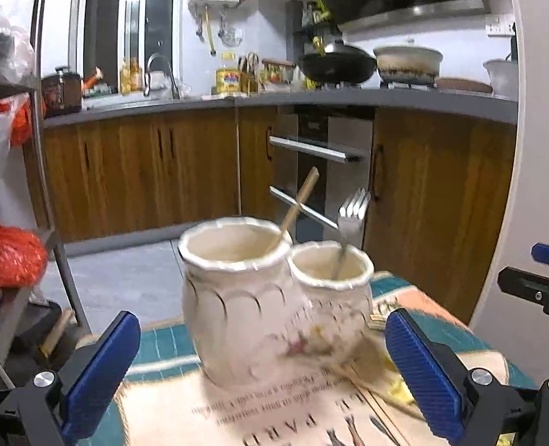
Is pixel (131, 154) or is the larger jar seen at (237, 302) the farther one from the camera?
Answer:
pixel (131, 154)
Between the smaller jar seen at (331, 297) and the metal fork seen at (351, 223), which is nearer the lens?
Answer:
the smaller jar
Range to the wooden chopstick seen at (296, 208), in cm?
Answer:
22.7 centimeters
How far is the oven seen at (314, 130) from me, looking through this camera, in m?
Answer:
0.980 meters
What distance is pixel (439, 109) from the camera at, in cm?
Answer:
50.8 centimeters
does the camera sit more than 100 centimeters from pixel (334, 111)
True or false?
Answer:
false
